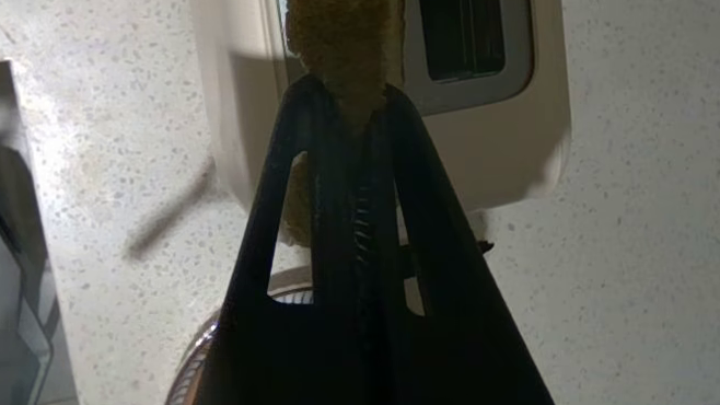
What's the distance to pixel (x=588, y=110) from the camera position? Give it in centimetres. The depth is 47.0 cm.
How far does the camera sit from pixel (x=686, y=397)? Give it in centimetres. Depth: 53.9 cm.
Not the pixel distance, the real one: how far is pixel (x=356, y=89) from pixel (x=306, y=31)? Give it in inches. Close to 0.4 in.
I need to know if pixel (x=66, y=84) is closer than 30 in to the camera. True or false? True
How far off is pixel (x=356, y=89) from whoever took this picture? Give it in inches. Looks like 4.1 in.
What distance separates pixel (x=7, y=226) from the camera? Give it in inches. I'd estimate 38.3 in.
